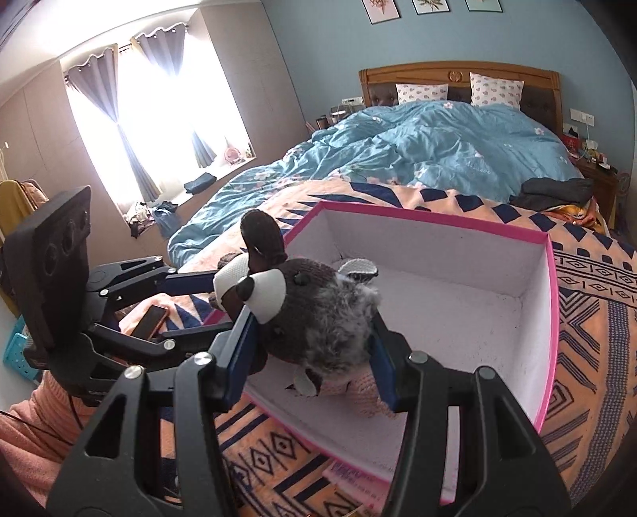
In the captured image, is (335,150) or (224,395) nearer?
(224,395)

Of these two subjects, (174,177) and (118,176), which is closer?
(118,176)

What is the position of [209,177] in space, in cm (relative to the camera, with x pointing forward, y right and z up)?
(218.5, -97.6, 70.0)

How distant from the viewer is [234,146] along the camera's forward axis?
2.47m

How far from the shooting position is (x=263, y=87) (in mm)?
2216

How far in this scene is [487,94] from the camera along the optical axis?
1.05m

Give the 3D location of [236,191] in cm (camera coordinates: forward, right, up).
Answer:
(113.1, -35.3, 27.8)

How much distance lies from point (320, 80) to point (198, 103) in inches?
52.49

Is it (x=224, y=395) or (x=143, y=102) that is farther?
(x=143, y=102)

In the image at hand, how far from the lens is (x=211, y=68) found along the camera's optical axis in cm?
189.9

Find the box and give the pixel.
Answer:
(549, 318)

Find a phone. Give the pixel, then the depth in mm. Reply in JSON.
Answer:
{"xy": [149, 322], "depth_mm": 400}

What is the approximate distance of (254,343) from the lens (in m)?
0.10

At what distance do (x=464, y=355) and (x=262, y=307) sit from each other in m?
0.23

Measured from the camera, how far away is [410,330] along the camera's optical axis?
254mm

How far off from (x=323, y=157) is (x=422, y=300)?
1023mm

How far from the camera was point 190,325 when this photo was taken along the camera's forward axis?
37.3 cm

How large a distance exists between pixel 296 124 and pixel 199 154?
119.7cm

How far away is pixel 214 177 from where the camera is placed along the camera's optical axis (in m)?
2.17
